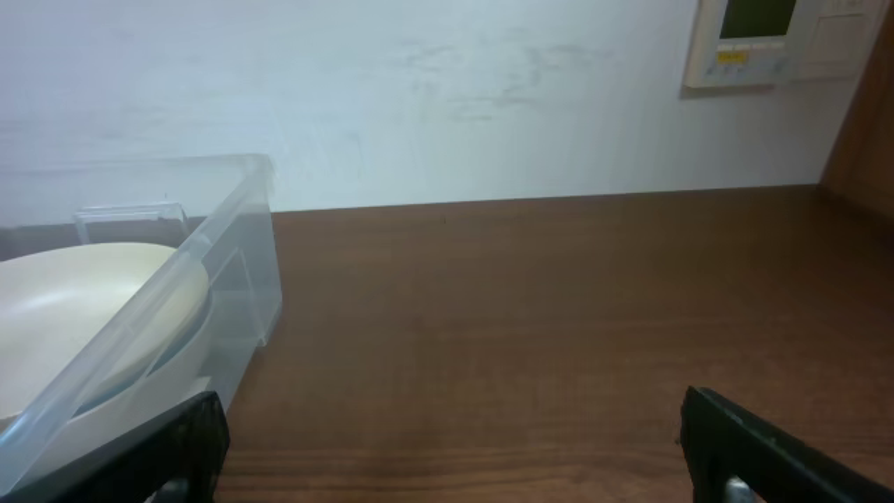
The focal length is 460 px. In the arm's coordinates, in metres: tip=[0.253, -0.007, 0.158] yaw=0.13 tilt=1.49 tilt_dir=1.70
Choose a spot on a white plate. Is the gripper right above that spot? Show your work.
White plate: at (66, 285)
Where the gripper would land: below the image
Offset right in the image ~ -0.312 m
Offset up in the image ~ 0.236 m
Image right, in the arm's axes = (cos(yaw), sin(yaw)) = (cos(0.13), sin(0.13)) = (0.992, 0.130)
Image up, in the arm's axes = (-sin(yaw), cos(yaw)) = (-0.130, 0.992)
Move = offset right * image right + offset up * image up = -0.312 * (0.992, 0.130) + 0.236 * (-0.130, 0.992) = (-0.340, 0.194) m
Goal = tip + move = (0.253, -0.007) + (-0.340, 0.194) = (-0.087, 0.187) m
Length of the move = sqrt((-0.340)**2 + 0.194**2) = 0.391 m
Lined up (within 0.02 m)? 0.391 >= 0.02, so no
